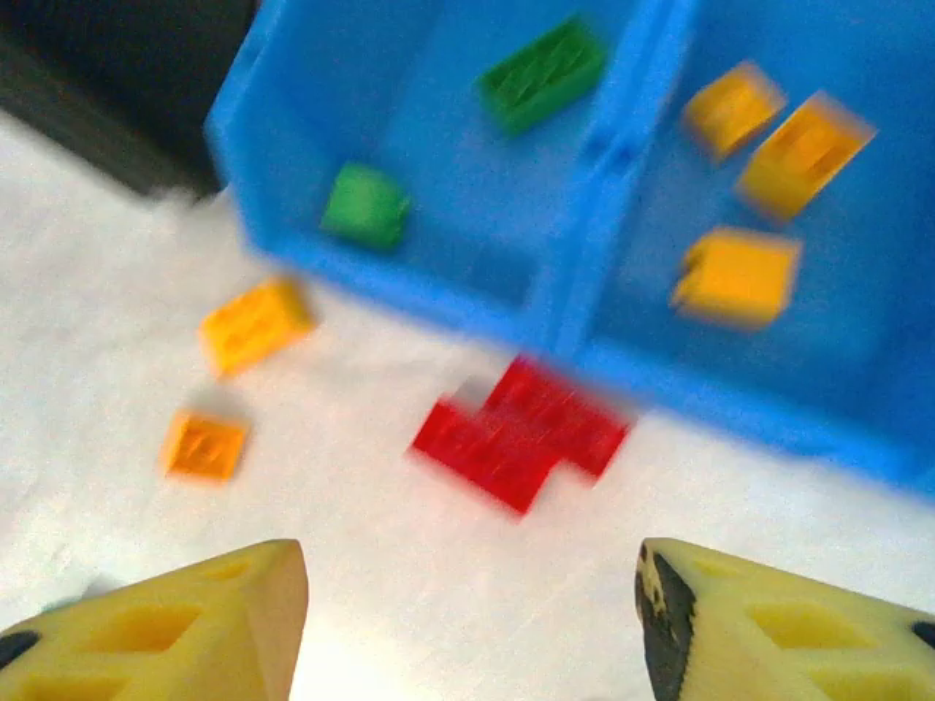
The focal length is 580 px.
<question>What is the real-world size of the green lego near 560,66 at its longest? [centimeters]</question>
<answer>6.4 centimetres.</answer>
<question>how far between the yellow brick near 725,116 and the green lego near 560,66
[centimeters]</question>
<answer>8.7 centimetres.</answer>
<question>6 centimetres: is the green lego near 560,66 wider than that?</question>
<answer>No.</answer>
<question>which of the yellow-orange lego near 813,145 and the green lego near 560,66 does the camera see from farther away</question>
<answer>The green lego.</answer>
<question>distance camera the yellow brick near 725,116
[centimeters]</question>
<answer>27.9 centimetres.</answer>
